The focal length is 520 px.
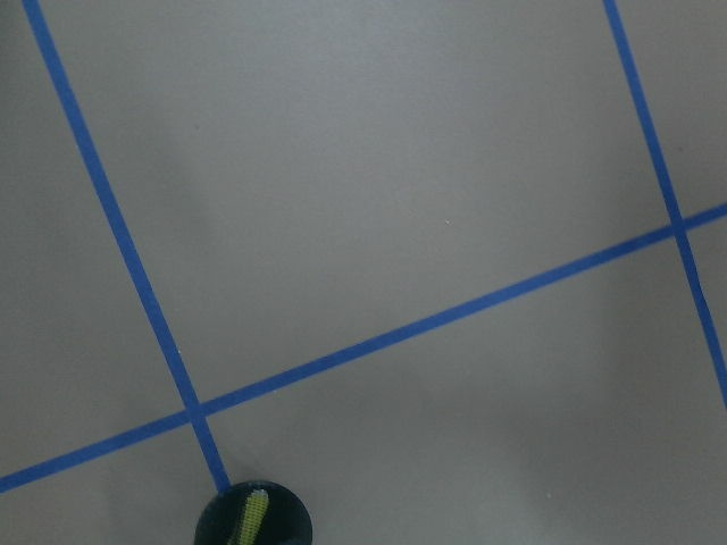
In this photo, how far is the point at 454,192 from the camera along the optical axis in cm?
38.7

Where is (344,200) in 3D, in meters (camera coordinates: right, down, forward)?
(-0.014, -0.051, 0.377)

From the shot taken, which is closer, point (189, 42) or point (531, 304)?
point (189, 42)

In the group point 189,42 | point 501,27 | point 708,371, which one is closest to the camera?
point 189,42

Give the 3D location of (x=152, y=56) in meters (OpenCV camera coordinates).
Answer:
(-0.144, -0.147, 0.358)

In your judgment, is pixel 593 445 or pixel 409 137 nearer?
pixel 409 137

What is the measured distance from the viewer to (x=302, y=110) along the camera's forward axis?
372mm

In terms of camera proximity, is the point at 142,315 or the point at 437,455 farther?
the point at 437,455

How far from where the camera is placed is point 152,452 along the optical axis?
36.6 centimetres

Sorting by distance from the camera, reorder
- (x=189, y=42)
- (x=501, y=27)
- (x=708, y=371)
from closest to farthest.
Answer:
(x=189, y=42) < (x=501, y=27) < (x=708, y=371)

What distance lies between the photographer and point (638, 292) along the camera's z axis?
16.07 inches

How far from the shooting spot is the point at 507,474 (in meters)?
0.399

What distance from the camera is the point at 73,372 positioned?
358mm

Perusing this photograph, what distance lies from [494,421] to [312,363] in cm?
14.5

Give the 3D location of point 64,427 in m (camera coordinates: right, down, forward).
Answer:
(-0.205, 0.108, 0.358)

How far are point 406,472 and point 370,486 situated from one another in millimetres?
28

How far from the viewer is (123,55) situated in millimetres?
355

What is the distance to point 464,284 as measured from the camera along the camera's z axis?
39.0cm

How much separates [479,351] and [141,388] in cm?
24.4

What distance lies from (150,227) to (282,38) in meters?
0.161

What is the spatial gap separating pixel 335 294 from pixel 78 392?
7.40 inches

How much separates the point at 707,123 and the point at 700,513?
314mm

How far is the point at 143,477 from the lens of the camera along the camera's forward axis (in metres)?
0.366
